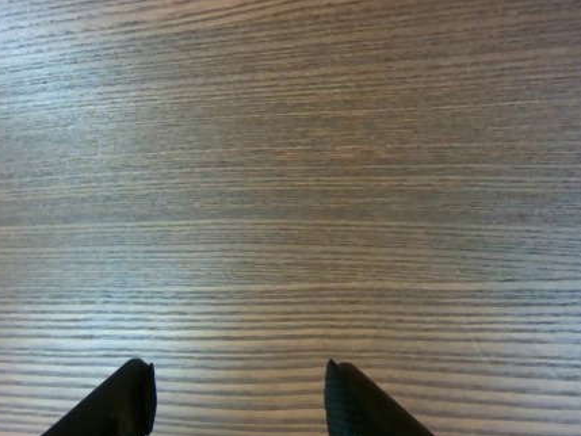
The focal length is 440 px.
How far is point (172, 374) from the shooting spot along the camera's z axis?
23.4cm

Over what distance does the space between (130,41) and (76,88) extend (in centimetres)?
3.4

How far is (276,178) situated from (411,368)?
11.4cm

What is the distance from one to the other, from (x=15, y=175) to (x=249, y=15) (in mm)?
139

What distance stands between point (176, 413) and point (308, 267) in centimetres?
11.9

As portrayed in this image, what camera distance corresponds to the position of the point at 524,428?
22.4 cm

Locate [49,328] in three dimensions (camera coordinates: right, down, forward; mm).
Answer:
(-136, 63, 233)

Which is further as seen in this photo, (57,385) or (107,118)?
(57,385)

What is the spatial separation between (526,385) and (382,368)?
65 mm

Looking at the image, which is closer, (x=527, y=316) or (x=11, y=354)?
(x=527, y=316)

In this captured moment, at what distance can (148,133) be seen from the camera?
194 millimetres

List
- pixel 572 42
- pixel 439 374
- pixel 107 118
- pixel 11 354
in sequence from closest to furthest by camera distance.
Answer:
pixel 572 42 < pixel 107 118 < pixel 439 374 < pixel 11 354

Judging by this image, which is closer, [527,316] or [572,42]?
[572,42]

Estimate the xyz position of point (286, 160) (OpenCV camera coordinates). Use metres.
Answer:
(-0.002, -0.025, 0.193)

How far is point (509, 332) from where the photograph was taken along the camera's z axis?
0.686ft

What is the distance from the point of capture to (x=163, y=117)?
0.629 ft

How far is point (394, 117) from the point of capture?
18.4 centimetres

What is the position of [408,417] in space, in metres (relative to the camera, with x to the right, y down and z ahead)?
(0.018, 0.031, 0.069)

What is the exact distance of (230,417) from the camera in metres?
0.240

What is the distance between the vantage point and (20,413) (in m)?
0.256

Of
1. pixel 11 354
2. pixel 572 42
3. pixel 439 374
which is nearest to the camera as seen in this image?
pixel 572 42

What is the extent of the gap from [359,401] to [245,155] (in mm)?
136

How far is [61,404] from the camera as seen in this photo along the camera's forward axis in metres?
0.250
